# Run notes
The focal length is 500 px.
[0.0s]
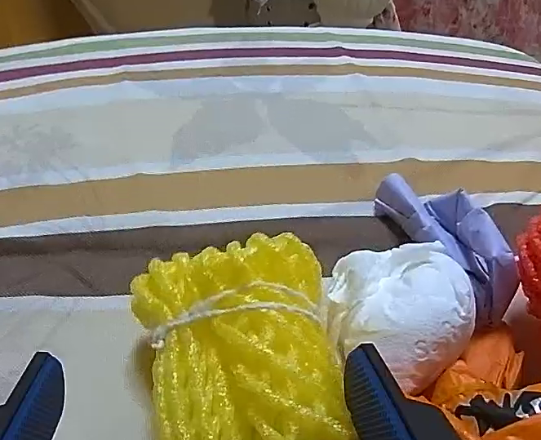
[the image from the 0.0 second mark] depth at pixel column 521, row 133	26.1cm
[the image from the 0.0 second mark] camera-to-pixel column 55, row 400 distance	10.1cm
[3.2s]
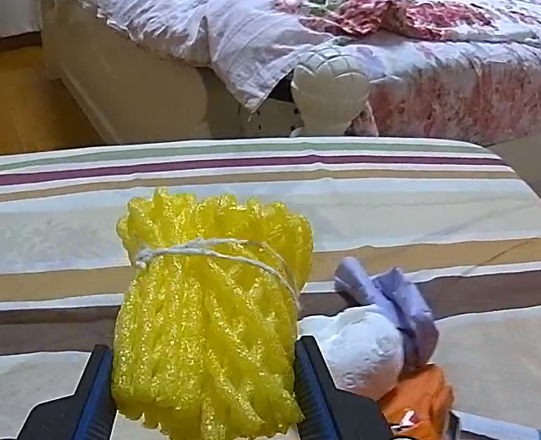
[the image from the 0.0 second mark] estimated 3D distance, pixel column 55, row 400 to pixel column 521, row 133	26.8cm
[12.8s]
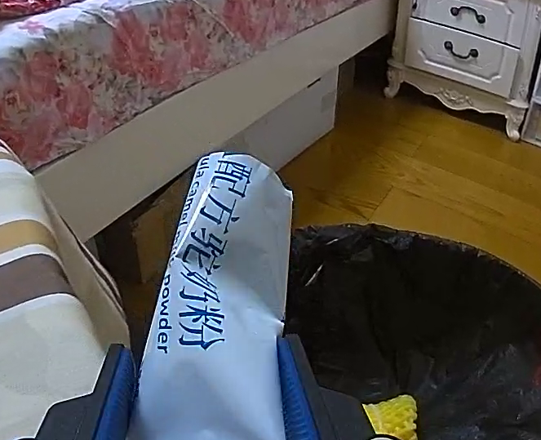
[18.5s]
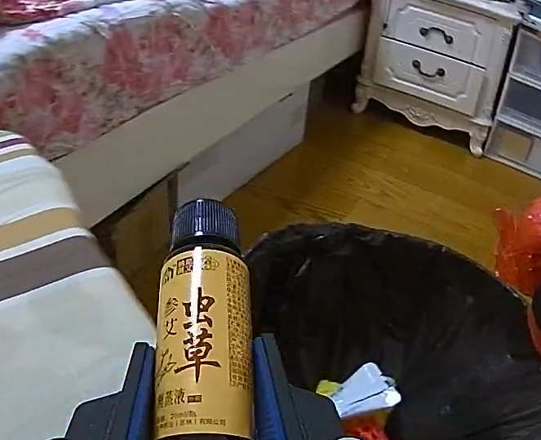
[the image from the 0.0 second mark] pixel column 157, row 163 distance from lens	21.2cm
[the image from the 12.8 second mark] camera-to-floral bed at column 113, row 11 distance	65.8cm
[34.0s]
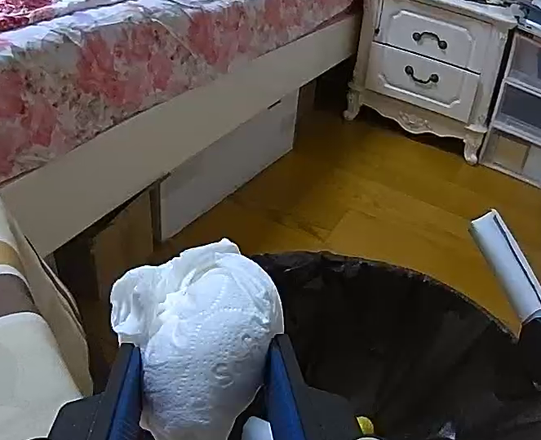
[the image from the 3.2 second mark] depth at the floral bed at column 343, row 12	67.6cm
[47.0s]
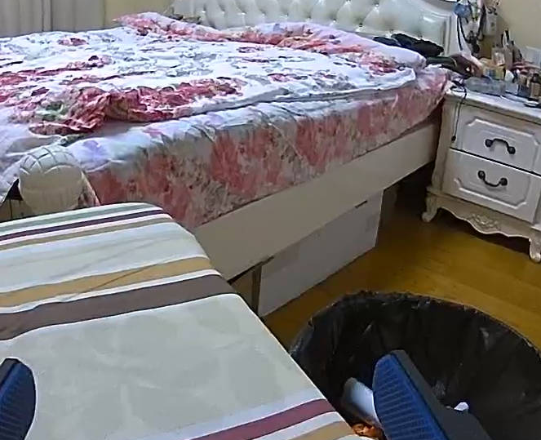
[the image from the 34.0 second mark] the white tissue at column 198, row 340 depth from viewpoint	11.0cm
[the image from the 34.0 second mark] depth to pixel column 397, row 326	36.9cm
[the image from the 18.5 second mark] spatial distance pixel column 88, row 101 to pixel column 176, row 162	31.9cm
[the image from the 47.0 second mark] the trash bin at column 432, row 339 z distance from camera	50.6cm
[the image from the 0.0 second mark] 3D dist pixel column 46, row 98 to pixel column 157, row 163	8.4cm
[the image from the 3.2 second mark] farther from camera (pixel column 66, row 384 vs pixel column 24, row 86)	pixel column 24, row 86
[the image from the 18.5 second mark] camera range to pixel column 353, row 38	170.0cm
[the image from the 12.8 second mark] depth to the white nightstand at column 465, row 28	150.9cm
